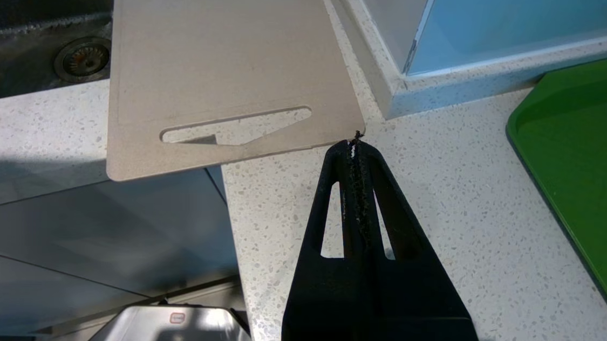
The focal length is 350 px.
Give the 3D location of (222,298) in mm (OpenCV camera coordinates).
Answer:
(-264, 416, 1150)

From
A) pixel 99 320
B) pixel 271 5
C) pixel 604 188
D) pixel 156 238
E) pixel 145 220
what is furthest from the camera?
pixel 99 320

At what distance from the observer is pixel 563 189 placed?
316 mm

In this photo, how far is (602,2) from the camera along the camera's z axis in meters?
0.291

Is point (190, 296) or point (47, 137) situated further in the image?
point (190, 296)

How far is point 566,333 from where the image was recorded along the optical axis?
0.265 metres

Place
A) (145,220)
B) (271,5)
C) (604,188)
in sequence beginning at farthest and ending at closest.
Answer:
(145,220) > (271,5) > (604,188)

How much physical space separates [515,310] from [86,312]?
3.597 feet

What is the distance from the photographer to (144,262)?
0.725 metres

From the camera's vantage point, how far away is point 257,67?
1.264ft

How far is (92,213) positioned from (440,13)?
18.47 inches

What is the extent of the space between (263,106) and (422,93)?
16.0 centimetres

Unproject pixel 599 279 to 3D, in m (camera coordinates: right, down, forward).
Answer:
(0.245, 0.091, 0.275)

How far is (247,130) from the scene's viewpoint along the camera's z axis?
1.165 feet

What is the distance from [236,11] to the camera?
0.420 meters

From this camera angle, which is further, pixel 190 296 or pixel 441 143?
pixel 190 296

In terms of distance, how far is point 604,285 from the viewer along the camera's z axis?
27.1cm

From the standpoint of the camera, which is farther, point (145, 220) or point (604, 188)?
point (145, 220)

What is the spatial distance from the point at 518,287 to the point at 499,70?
0.667ft

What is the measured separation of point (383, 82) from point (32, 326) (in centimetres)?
114.2

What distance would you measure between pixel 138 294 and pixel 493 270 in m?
0.946

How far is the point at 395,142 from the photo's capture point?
13.60 inches

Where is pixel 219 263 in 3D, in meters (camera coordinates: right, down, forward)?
(-0.209, 0.233, 0.887)
